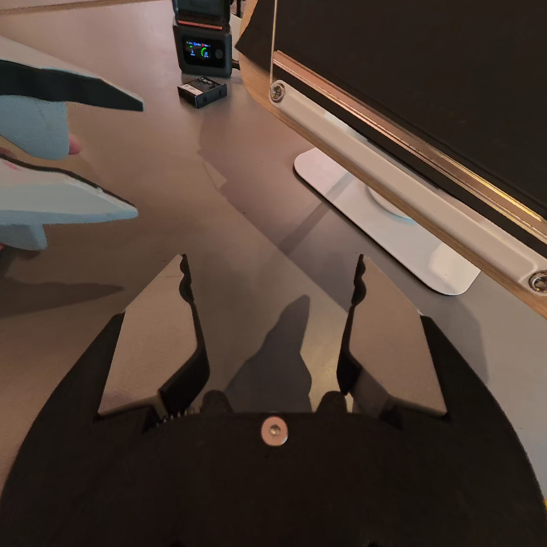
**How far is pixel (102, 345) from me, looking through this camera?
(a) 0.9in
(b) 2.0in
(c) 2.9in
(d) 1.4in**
c

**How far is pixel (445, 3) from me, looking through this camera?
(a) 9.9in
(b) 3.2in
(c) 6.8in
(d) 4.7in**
d

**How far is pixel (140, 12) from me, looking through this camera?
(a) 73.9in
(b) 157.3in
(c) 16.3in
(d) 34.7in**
c

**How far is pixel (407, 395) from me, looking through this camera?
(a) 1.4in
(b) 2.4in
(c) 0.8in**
b

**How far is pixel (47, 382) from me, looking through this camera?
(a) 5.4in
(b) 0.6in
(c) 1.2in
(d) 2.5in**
a

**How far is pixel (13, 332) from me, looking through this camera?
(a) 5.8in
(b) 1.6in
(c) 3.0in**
a

